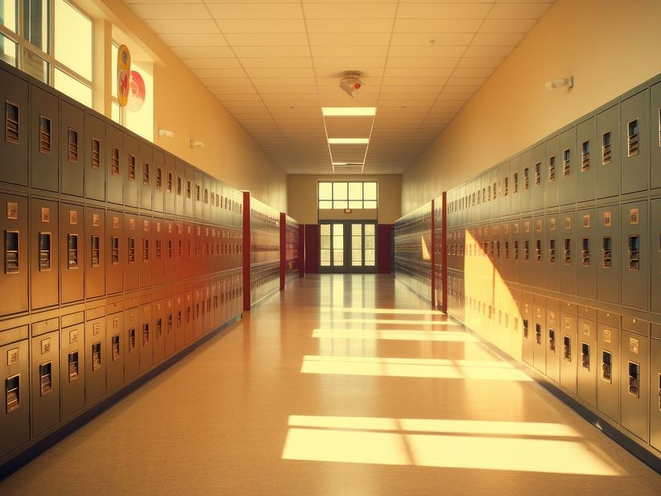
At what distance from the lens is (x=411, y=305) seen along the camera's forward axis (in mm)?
13388

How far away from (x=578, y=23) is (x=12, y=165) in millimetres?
6032

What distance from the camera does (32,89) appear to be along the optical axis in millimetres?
3618

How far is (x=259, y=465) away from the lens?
3.52 meters

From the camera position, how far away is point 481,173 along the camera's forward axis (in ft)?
27.1

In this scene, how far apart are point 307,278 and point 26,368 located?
21.0 metres

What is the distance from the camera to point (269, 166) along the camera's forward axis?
2024 cm

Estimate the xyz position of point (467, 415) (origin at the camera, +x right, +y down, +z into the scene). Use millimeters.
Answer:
(1132, 1381, 4571)

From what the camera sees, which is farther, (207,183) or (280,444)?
(207,183)

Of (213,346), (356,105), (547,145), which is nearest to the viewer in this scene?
(547,145)

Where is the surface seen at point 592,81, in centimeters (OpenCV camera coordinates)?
(288, -183, 606)

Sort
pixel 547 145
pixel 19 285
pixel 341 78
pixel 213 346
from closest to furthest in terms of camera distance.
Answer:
pixel 19 285, pixel 547 145, pixel 213 346, pixel 341 78

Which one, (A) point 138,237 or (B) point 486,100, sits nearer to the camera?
(A) point 138,237

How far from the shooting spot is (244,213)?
12.1 meters

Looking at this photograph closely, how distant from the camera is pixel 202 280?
8208 mm

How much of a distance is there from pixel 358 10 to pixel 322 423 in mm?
5524

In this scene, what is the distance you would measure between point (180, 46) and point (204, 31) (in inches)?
33.8

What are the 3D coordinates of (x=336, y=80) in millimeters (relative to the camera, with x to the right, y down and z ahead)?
(127, -3200, 10697)

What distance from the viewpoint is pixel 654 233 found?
344 centimetres

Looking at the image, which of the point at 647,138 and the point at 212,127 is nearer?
the point at 647,138

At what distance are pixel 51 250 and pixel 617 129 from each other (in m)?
4.04

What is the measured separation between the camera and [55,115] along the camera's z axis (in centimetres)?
394

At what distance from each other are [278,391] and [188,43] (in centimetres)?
601
